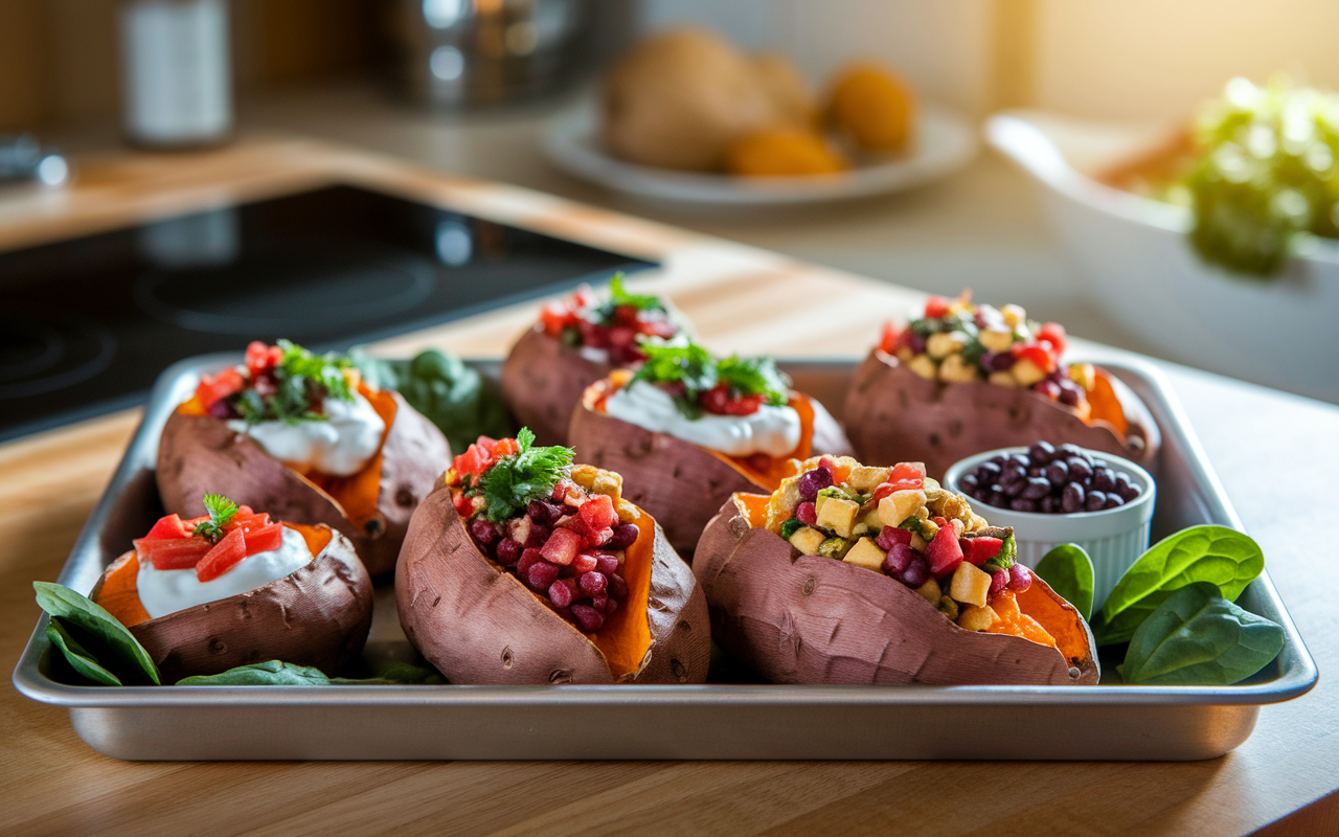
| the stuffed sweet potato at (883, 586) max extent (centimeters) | 13.9 |
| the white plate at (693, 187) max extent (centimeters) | 31.7 |
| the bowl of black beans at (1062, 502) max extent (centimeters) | 8.0 |
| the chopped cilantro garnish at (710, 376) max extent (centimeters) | 6.1 |
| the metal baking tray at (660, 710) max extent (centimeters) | 42.3 |
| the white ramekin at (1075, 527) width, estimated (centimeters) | 8.1 |
